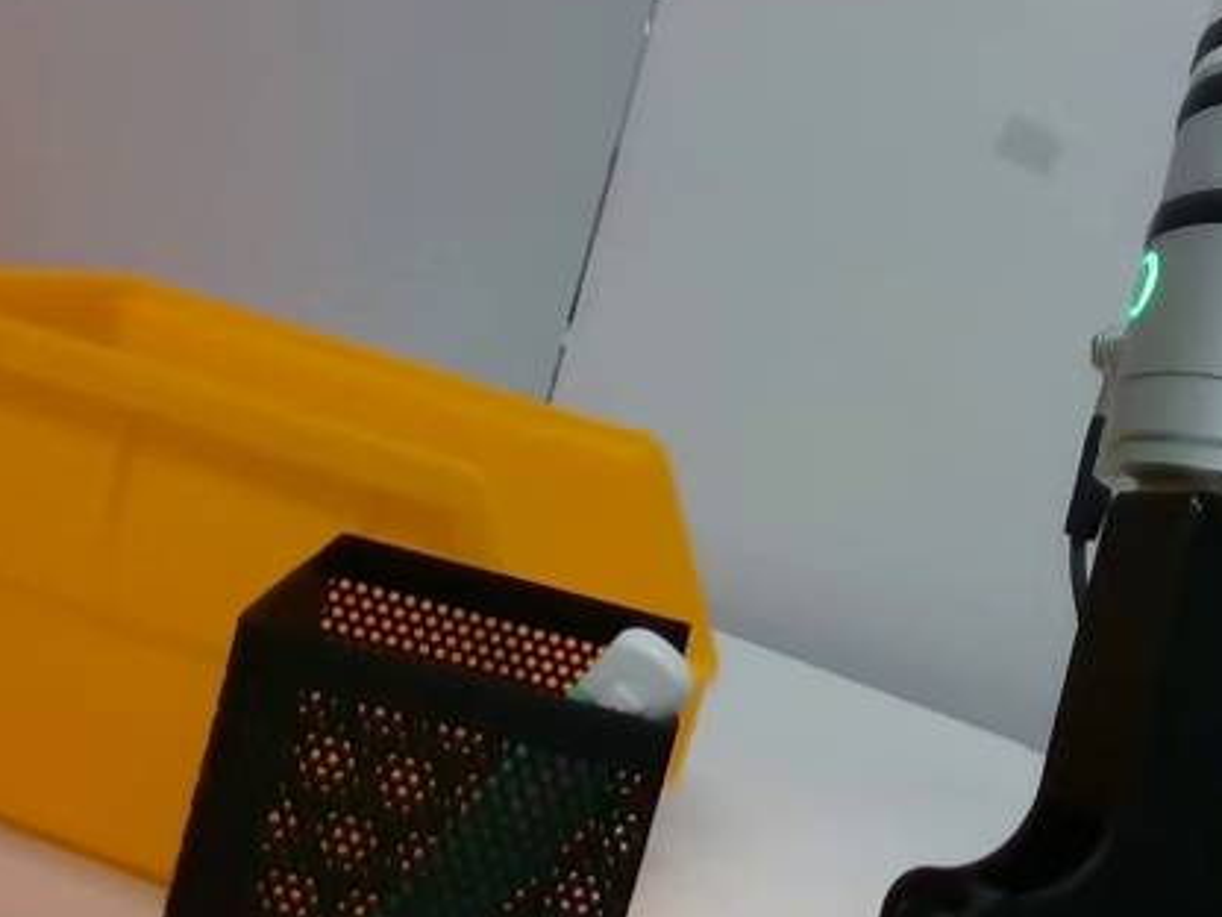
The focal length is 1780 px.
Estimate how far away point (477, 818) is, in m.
0.281
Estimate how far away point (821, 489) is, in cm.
88.1
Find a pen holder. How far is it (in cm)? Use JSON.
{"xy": [395, 853], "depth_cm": 28.1}
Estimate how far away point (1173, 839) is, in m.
0.292
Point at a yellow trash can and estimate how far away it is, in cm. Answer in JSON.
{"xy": [160, 471], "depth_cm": 41.8}
